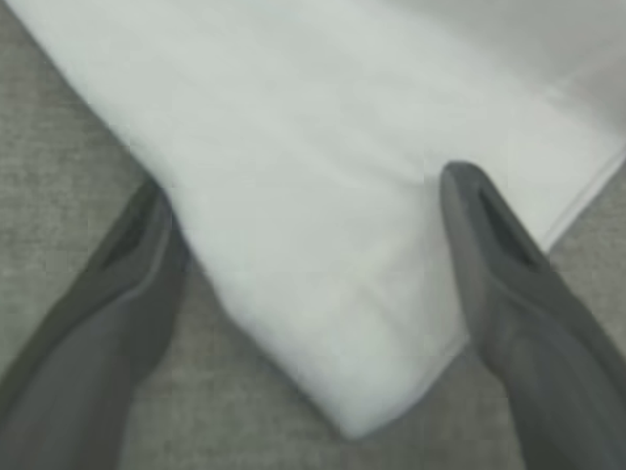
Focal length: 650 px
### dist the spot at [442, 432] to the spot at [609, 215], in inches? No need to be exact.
2 in

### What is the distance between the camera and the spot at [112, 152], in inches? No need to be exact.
4 in

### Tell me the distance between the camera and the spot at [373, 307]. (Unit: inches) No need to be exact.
4 in

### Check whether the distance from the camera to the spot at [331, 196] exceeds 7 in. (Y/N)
N

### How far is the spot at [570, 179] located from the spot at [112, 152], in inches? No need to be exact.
3 in

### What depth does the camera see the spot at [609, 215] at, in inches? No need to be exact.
4 in

